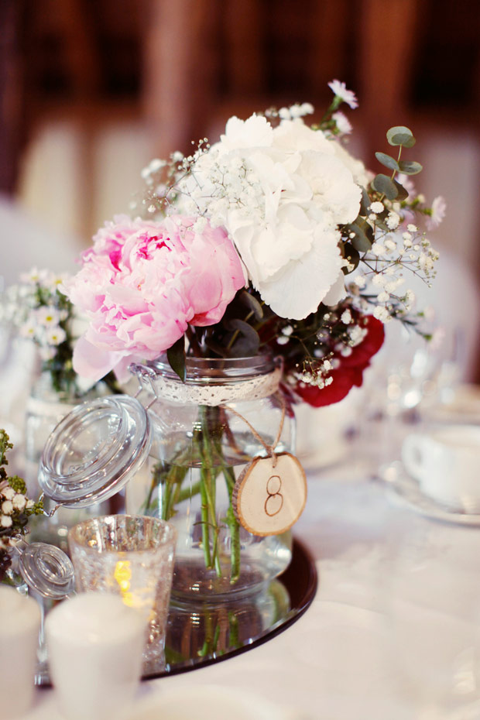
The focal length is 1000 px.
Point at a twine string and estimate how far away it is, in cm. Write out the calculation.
Position in the image: (257, 435)
Opposite edges: (228, 405), (276, 458)
Apparent size = √((276 - 228)² + (458 - 405)²) = 72 px
True size ≈ 5.3 cm
Depth = focal length × true size / apparent size = 1000 × 5.3 / 72 = 73.6 cm
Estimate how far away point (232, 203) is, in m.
0.662
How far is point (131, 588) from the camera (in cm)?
62.4
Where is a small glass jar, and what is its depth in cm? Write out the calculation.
Position in the image: (183, 465)
Opposite edges: (101, 398), (289, 558)
Apparent size = √((289 - 101)² + (558 - 398)²) = 247 px
True size ≈ 17.8 cm
Depth = focal length × true size / apparent size = 1000 × 17.8 / 247 = 72.1 cm
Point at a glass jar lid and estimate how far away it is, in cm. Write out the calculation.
Position in the image: (95, 450)
Opposite edges: (49, 497), (141, 405)
Apparent size = √((141 - 49)² + (497 - 405)²) = 130 px
True size ≈ 9.1 cm
Depth = focal length × true size / apparent size = 1000 × 9.1 / 130 = 70.0 cm
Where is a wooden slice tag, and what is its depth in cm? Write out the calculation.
Position in the image: (270, 495)
Opposite edges: (248, 531), (293, 455)
Apparent size = √((293 - 248)² + (531 - 455)²) = 88 px
True size ≈ 6.3 cm
Depth = focal length × true size / apparent size = 1000 × 6.3 / 88 = 71.6 cm
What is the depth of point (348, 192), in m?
0.670
